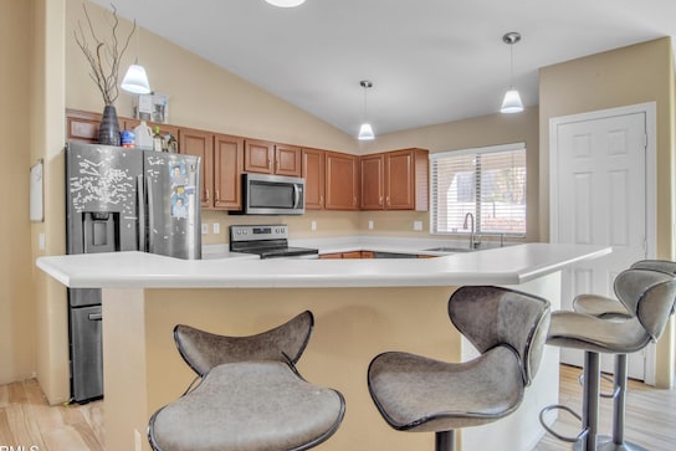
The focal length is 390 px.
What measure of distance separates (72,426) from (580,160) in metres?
3.99

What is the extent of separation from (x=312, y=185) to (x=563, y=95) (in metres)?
2.67

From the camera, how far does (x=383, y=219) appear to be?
17.4 feet

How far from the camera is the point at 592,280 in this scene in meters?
3.09

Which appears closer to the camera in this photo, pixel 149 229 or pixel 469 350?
pixel 469 350

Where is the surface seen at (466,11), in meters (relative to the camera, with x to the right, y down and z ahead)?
(0.90, -1.49, 2.65)

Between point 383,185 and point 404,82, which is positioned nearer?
point 404,82

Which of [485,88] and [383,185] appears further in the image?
[383,185]

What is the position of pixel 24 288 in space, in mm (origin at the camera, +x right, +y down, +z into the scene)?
(-2428, 487, 3116)

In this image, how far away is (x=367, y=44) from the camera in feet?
10.6

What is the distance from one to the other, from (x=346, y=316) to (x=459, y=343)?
44cm

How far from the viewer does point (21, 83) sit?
3082 millimetres

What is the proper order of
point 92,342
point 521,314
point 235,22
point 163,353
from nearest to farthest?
point 521,314 < point 163,353 < point 92,342 < point 235,22

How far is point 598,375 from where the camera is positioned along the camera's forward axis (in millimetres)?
1794

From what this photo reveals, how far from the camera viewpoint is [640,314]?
5.04ft

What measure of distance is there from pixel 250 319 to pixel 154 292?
0.35 metres

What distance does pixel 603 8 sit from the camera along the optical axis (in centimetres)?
241

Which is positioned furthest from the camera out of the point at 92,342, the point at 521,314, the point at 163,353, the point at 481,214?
the point at 481,214

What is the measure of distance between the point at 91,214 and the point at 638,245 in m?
3.92

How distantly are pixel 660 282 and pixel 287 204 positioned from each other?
331cm

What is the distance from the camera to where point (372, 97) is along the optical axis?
4.21m

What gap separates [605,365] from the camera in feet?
10.0

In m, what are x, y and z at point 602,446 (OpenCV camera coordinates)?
(1.41, 1.17, 2.09)
